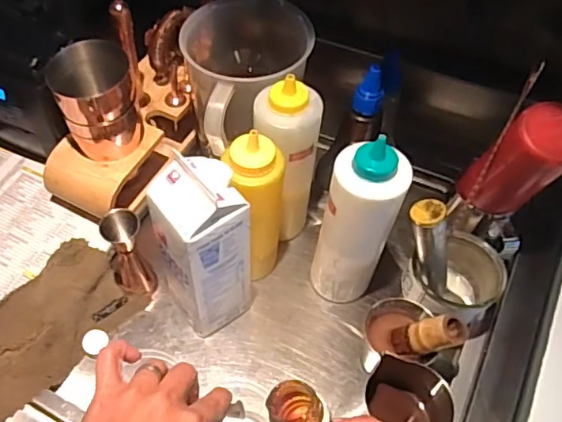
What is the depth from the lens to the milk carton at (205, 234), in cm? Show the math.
Opposite edges: (178, 154), (223, 327)
True span across the view ≈ 18.4 cm
Apparent span = √((223 - 178)² + (327 - 154)²) = 179 px
Focal length ≈ 540 px
Depth = focal length · true span / apparent span = 540 · 18.4 / 179 = 55.5 cm
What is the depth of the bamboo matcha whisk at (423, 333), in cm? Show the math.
Opposite edges: (391, 347), (464, 325)
True span across the view ≈ 7.3 cm
Apparent span = √((464 - 391)² + (347 - 325)²) = 76 px
Depth = focal length · true span / apparent span = 540 · 7.3 / 76 = 51.9 cm
